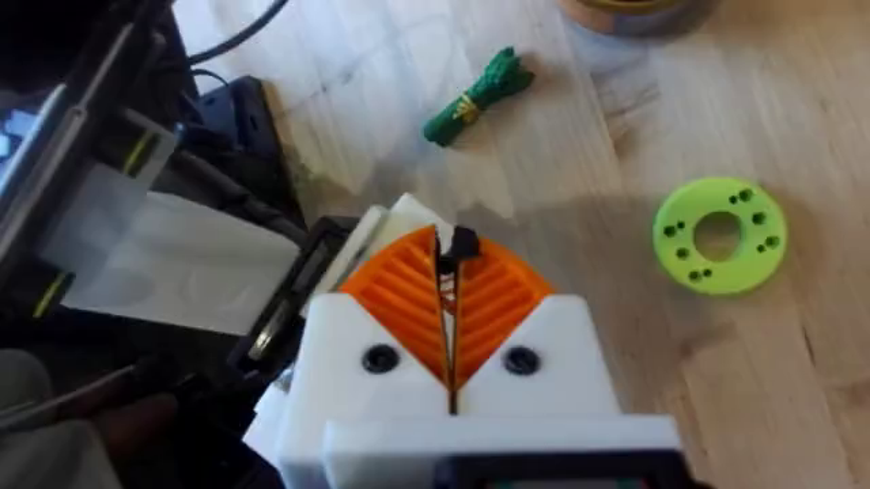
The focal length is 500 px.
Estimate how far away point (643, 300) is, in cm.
40.8
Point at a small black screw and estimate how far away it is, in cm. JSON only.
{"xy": [382, 355], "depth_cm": 13.4}
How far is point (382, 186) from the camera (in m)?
0.465
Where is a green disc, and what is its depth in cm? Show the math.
Position in the image: (711, 196)
Edges: (719, 178), (719, 294)
Size in pixels = 294 − 178 = 116 px
Actual size ≈ 8.7 cm
Distance = focal length × actual size ÷ size in pixels = 500 × 8.7 ÷ 116 = 37.5 cm
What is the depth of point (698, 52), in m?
0.396
